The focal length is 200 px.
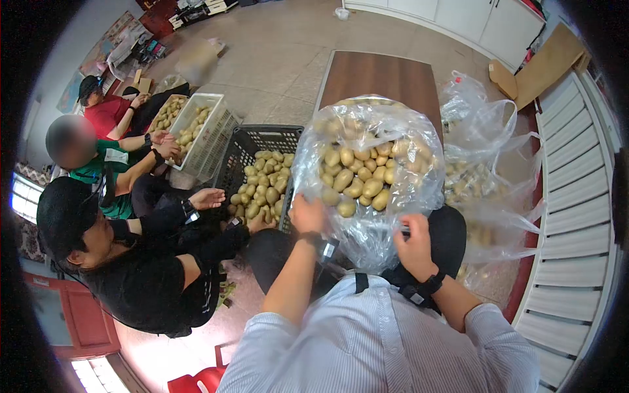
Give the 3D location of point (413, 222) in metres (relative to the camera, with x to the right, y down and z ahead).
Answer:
(0.198, 0.048, 0.399)

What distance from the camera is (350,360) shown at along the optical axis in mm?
206

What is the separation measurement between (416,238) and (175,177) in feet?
4.592

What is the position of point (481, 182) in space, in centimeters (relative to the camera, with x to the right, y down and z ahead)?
(72.9, -8.0, 70.1)

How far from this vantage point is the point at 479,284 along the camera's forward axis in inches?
30.12

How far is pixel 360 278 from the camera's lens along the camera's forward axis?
20.45 inches

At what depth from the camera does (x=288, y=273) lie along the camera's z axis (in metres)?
0.425

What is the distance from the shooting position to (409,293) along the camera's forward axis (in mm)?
408

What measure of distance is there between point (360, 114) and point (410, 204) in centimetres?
28.5

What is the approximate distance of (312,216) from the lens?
0.518 m

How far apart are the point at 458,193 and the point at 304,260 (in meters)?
0.770

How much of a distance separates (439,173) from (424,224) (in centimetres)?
23.5

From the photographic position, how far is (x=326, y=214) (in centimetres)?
61.9

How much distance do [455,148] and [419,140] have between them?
0.369m

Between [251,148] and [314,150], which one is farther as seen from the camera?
[251,148]

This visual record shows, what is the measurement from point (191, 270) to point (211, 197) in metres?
0.313

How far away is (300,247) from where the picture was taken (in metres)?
0.468

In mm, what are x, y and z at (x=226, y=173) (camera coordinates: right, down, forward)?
(-423, -120, 826)

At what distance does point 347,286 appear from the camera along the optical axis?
1.650 feet
